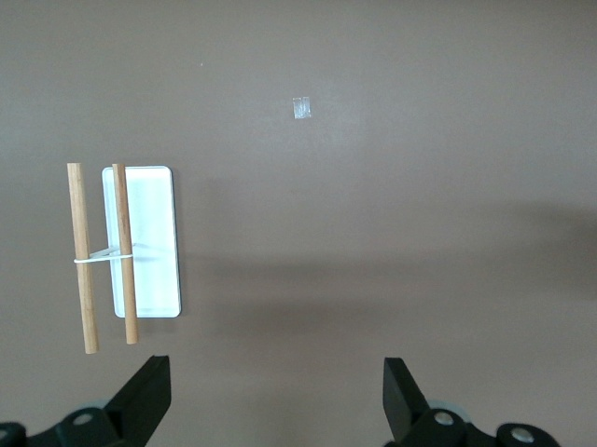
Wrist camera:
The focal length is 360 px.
Question: how far away is the tray at (148, 243) from the camera in this shot
I need it in centimetres. Format: JSON
Answer: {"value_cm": 56.9}

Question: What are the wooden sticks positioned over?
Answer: One of the wooden sticks lies across a white rectangular tray, while the other is beside it.

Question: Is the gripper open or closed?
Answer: The gripper is open.

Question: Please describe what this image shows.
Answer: The image shows two wooden sticks joined by a white connector at a white rectangular tray on a plain greyish-brown surface, with two black gripper fingers at the lower edge.

Question: Depth reading at the surface at (229, 270)? I need it in centimetres. Format: JSON
Answer: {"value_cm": 57.2}

